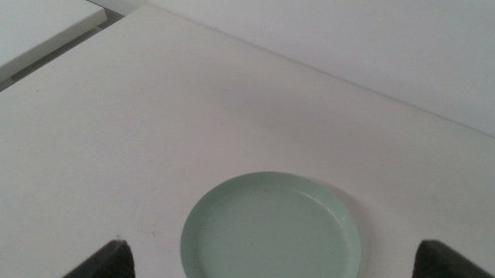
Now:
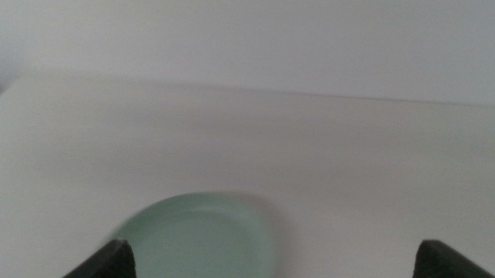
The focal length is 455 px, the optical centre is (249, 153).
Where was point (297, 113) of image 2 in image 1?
[416, 130]
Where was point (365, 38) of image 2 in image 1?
out of view
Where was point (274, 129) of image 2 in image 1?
[388, 139]
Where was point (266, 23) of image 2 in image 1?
[418, 33]
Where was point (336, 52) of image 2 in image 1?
[479, 83]
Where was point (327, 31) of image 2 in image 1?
[479, 60]
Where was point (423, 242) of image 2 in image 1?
on the gripper
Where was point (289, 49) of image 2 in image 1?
[431, 65]
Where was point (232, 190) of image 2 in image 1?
[331, 186]
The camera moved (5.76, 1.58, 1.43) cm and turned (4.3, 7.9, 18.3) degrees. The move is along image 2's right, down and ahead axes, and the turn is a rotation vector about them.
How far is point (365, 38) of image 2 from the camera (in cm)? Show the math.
Same point in image 1: out of view, so can't triangulate
Depth by eye ~ 56.5 cm
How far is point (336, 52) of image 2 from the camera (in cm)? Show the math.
Same point in image 1: (479, 83)
Lens distortion: small
Without the rotation = (479, 83) rotated by (-4.3, -7.9, -18.3) degrees = (378, 65)
Shift in x = 378 - 336 = 42 px
Pixels from centre = 378 - 249 = 129 px
Depth = (focal length * move right - pixels from centre * move ahead) / shift = (455 * 5.76 - 129 * 1.43) / 42 = (2620.8 - 184.47) / 42 = 2436.33 / 42 = 58.0 cm
